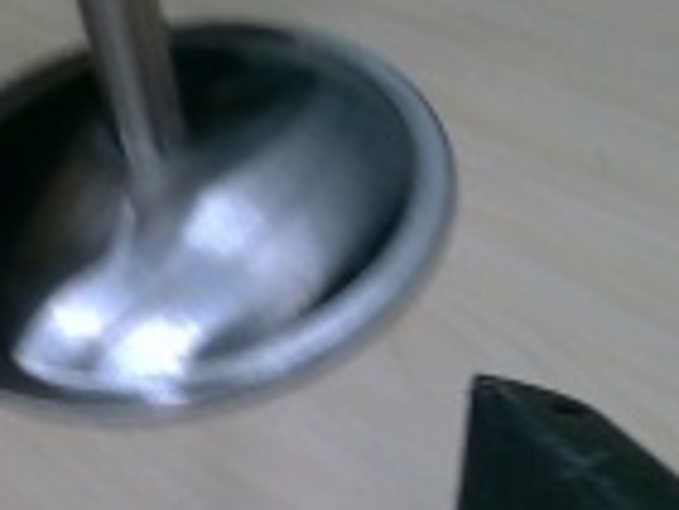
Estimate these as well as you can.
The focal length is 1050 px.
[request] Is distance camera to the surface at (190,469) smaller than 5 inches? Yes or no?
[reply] No
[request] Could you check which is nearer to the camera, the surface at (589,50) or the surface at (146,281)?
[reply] The surface at (146,281)
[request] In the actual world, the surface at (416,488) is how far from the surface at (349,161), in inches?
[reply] 3.7 inches
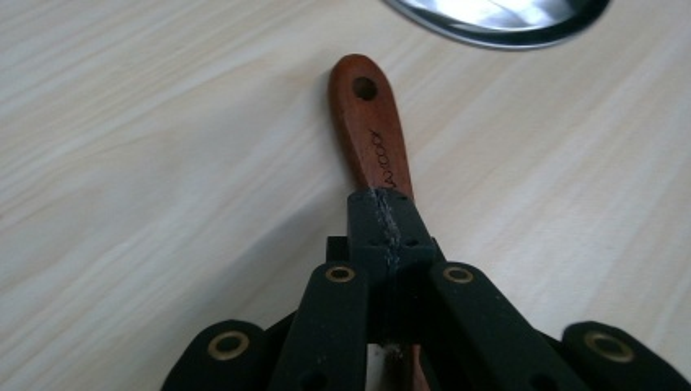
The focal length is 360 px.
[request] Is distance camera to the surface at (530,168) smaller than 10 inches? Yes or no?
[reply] Yes
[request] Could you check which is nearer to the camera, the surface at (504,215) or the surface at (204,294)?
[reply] The surface at (204,294)
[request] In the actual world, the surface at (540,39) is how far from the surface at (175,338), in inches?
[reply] 7.4 inches
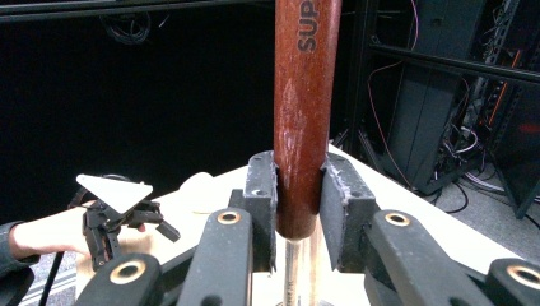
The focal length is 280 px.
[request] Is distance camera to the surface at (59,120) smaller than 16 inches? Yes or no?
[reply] No
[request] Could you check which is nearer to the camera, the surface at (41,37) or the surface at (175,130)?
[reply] The surface at (41,37)
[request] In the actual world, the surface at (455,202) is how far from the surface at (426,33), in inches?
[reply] 35.9 inches
